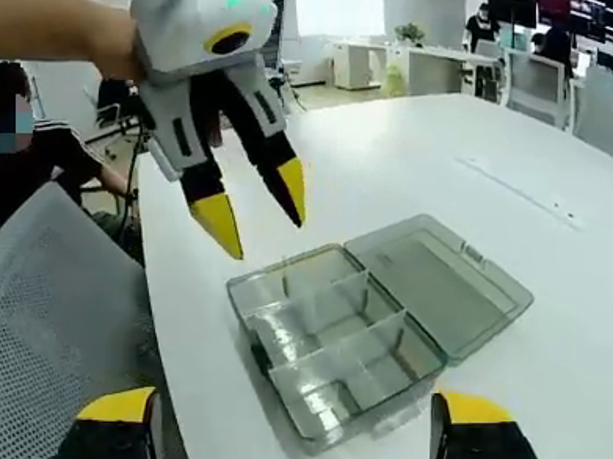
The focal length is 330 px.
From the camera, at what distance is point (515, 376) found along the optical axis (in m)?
0.227

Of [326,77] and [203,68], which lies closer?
[203,68]

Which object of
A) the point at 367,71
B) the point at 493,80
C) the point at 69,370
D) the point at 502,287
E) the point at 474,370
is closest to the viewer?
the point at 69,370

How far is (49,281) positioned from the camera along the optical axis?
233mm

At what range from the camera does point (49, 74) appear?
2.808 meters

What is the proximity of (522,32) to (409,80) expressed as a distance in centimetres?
161.1

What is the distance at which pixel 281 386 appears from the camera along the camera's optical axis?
0.216 meters

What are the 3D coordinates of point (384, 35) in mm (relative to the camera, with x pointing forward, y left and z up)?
(4538, -1289, 3106)

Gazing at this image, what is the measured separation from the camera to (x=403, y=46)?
140.62 inches

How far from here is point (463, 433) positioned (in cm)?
7.3

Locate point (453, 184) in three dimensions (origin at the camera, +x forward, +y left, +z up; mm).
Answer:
(514, -247, 78)

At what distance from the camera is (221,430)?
0.697 ft

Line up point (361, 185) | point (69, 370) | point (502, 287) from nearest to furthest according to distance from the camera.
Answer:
point (69, 370) → point (502, 287) → point (361, 185)

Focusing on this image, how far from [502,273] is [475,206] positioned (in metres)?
0.202

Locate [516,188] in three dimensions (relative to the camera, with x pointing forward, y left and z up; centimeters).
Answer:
(49.8, -37.1, 7.6)

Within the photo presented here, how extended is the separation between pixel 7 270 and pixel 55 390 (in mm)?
108

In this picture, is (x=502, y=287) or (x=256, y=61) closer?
(x=256, y=61)

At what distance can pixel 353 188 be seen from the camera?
0.512 m

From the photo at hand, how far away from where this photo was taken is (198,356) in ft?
0.892

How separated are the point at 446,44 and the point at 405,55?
2.147 metres

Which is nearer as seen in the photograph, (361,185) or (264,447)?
(264,447)

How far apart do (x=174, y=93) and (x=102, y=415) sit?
18.3 centimetres

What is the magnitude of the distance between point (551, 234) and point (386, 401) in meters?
0.383
